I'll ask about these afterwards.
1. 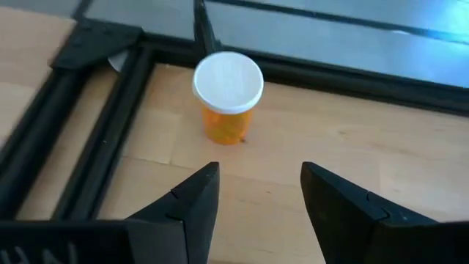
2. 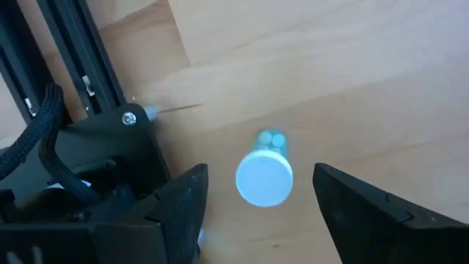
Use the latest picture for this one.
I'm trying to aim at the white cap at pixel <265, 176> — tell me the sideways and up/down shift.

About 0.3 cm right and 0.0 cm down.

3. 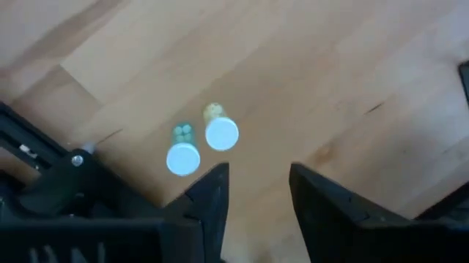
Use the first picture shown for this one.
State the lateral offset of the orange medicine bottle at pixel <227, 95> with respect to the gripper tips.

1.6 cm left, approximately.

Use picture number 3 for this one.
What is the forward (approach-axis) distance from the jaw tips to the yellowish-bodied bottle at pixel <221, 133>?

Roughly 7.3 cm.

